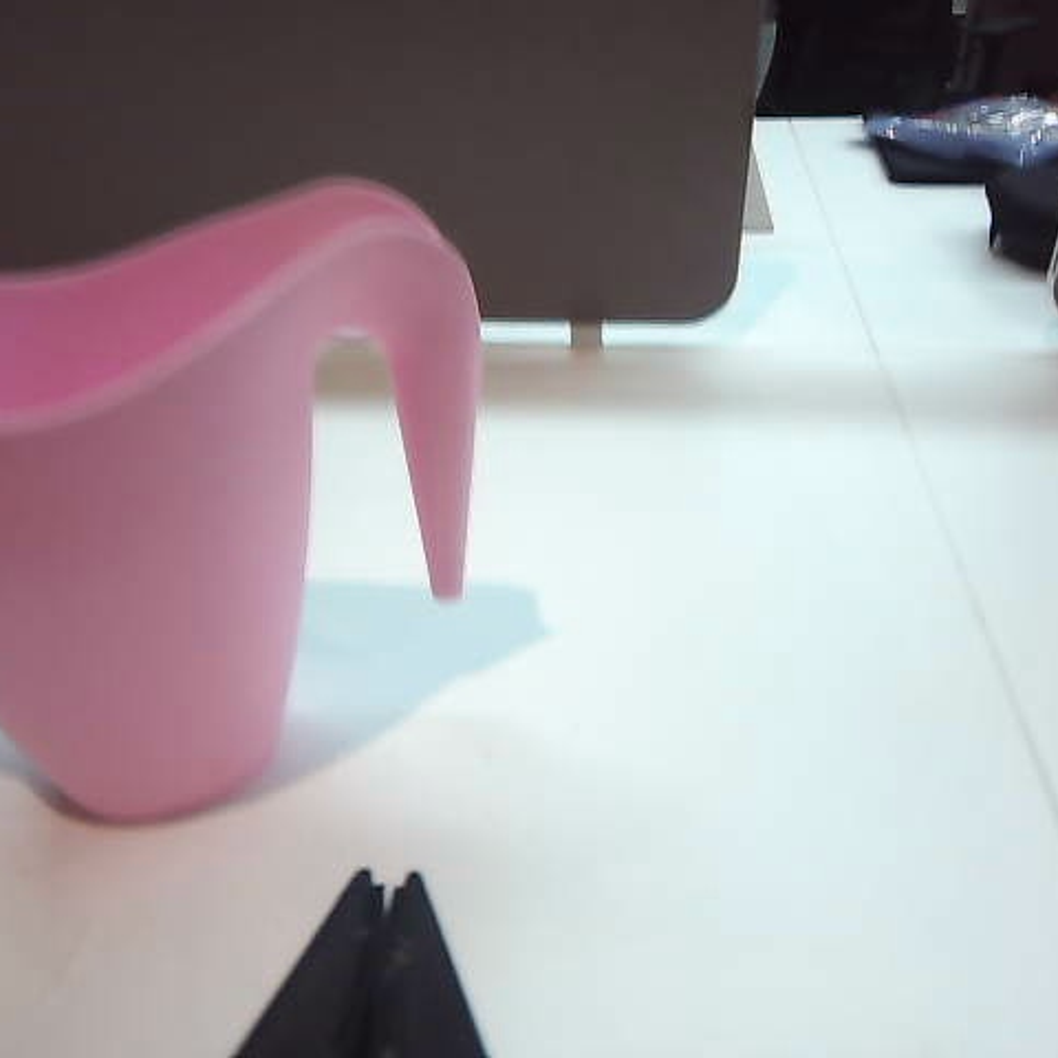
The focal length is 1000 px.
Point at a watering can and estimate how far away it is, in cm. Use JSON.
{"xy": [60, 457], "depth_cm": 26.8}
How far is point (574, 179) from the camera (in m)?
0.656
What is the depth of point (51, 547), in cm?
28.5
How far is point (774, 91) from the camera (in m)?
2.647
